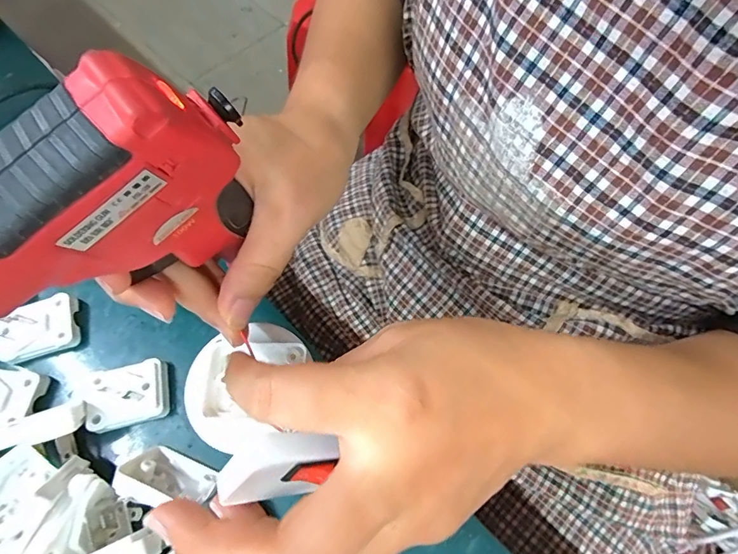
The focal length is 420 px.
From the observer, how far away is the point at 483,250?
0.984ft

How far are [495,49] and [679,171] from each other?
92 millimetres

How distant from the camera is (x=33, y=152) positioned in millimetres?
105

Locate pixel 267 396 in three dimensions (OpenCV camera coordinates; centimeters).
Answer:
(-3.3, 3.9, 13.7)

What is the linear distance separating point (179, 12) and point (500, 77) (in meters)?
1.776

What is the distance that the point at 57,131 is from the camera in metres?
0.106

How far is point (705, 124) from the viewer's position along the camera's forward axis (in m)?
0.144

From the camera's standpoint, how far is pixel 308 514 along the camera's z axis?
12.5cm

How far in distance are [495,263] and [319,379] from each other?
0.199 m

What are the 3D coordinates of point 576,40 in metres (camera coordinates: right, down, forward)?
(0.084, -0.096, 0.172)

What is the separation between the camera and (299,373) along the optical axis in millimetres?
141

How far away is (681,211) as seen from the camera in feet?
0.544

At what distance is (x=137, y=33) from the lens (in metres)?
1.433

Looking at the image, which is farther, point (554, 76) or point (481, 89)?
point (481, 89)

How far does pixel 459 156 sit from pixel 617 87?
91mm

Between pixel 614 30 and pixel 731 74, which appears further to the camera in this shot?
pixel 614 30

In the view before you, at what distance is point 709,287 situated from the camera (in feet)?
0.637

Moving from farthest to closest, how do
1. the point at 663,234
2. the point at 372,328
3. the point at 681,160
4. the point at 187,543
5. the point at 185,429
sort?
1. the point at 372,328
2. the point at 185,429
3. the point at 663,234
4. the point at 681,160
5. the point at 187,543

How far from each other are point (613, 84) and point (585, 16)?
29 millimetres

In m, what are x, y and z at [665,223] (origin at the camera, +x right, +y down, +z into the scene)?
(0.121, -0.022, 0.172)

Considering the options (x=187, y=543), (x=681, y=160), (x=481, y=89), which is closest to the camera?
(x=187, y=543)

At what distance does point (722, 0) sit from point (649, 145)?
0.047m

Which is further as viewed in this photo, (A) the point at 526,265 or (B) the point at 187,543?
(A) the point at 526,265
